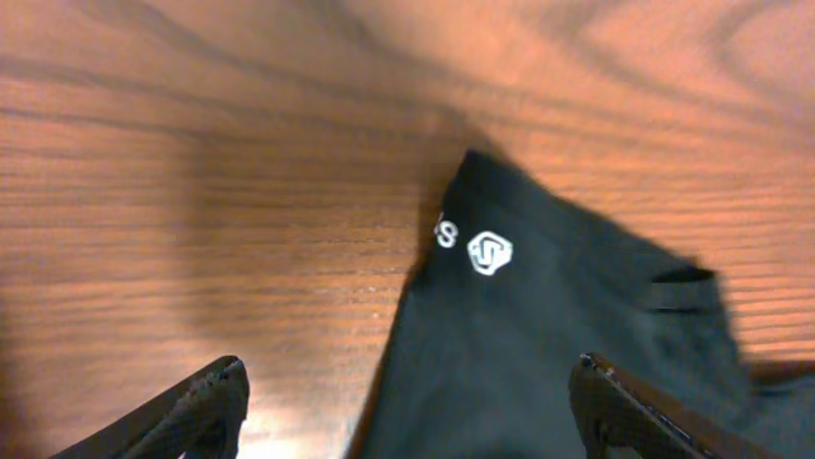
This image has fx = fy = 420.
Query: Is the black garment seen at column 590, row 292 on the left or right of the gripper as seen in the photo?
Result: Right
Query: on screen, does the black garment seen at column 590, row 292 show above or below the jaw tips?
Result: Above
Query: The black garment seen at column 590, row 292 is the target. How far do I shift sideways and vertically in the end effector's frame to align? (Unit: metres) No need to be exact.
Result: Right by 0.08 metres, then down by 0.04 metres
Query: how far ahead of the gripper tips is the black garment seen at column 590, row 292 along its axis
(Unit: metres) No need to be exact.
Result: Approx. 0.08 metres
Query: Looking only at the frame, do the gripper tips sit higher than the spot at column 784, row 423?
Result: Yes
